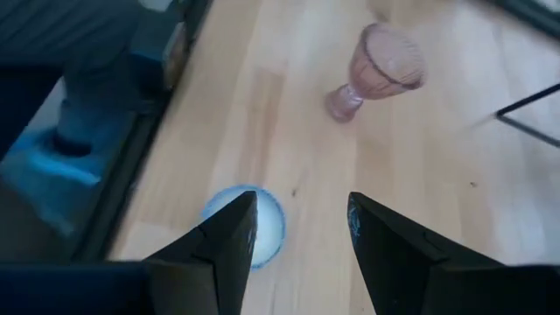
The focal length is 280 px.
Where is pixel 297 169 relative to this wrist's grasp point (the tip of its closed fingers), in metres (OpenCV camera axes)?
(0.007, -0.006, 0.161)

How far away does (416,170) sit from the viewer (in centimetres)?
32.6

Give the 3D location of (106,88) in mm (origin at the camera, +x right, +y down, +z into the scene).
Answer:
(-145, -56, 237)

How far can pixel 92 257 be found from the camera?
0.188 m

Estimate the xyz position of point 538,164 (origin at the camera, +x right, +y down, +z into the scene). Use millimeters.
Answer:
(385, 13, 417)

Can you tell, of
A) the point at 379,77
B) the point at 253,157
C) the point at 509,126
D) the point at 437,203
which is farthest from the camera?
the point at 509,126

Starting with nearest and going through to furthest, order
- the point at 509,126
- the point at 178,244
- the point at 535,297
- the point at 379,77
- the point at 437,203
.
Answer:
the point at 535,297 → the point at 178,244 → the point at 379,77 → the point at 437,203 → the point at 509,126

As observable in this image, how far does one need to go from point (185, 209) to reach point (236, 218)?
15.7cm

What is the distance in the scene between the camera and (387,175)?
0.307m

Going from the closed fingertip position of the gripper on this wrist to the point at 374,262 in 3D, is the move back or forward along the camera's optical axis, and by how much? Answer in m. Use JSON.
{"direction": "back", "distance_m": 0.025}

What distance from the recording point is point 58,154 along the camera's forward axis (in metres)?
0.209

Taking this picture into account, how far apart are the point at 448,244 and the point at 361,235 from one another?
29mm

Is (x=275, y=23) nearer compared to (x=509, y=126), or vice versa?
(x=275, y=23)

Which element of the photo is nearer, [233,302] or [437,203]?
[233,302]

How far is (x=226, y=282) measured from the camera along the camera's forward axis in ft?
0.217

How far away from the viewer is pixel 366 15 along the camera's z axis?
40.3cm

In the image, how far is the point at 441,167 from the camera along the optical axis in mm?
342

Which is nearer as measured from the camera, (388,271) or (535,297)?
(535,297)

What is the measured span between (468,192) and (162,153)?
348mm

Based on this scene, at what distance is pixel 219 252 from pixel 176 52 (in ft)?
0.668

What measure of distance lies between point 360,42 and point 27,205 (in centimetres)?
27.7

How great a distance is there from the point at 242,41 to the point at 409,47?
0.551 feet

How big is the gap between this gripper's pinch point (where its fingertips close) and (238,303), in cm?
4.3

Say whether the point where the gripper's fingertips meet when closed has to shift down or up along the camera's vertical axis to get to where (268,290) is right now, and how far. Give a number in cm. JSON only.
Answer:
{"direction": "down", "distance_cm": 8.7}

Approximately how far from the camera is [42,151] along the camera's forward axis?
0.206 meters

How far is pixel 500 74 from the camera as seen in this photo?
0.475 m

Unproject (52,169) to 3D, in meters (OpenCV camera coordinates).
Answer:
(-0.164, 0.010, 0.204)
